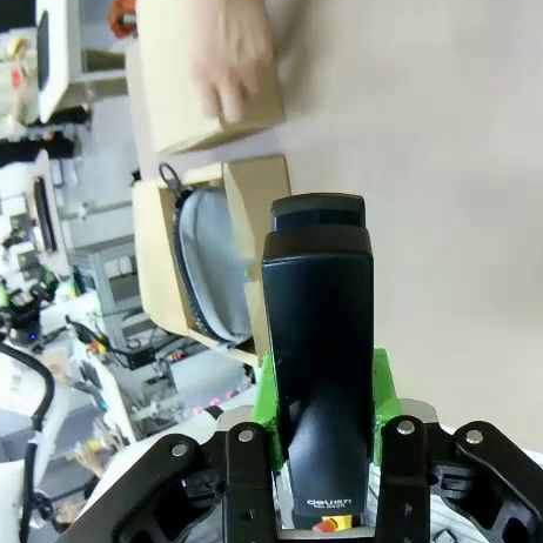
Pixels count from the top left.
Q: Determine the physical width of the black stapler.
A: 2.6 cm wide.
Q: Camera distance of the black stapler?
A: Estimated at 10.7 cm.
